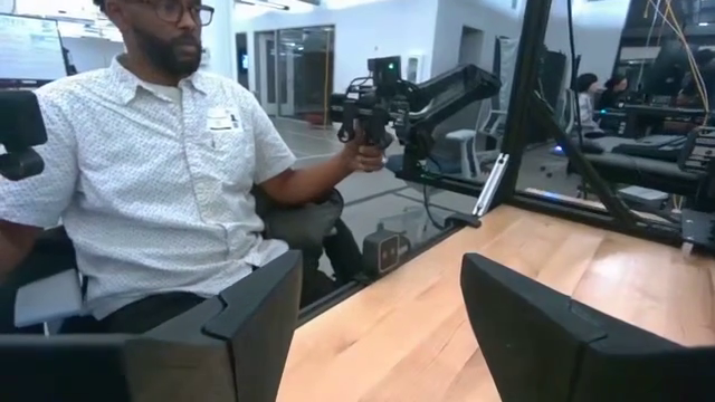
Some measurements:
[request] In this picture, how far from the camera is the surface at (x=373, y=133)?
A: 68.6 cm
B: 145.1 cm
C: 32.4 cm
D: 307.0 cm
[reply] A
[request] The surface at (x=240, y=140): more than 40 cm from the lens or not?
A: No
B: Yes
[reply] B
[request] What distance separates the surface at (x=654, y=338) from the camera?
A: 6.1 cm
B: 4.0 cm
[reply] A
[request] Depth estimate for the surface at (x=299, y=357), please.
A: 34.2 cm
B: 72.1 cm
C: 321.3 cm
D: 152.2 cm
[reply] A
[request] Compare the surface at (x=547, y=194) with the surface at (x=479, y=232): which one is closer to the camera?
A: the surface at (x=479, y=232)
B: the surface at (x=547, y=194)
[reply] A
